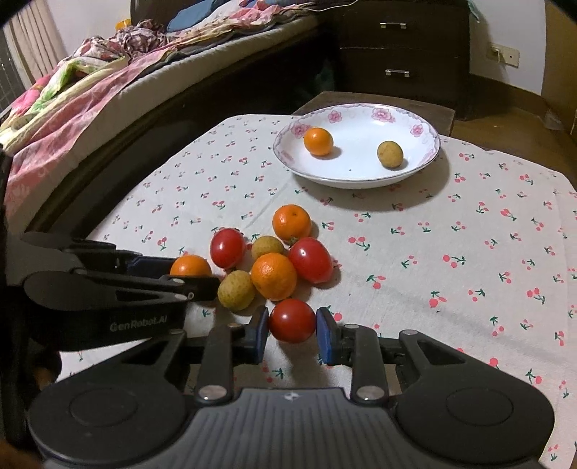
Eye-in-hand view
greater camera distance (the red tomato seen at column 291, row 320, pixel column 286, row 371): Pixel column 286, row 371.
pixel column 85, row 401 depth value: 41 mm.
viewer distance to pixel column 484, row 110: 830 mm.
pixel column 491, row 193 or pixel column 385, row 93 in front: Pixel column 491, row 193.
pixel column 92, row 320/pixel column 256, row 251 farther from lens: Pixel column 256, row 251.
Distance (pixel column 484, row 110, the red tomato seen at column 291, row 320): 1269 mm.
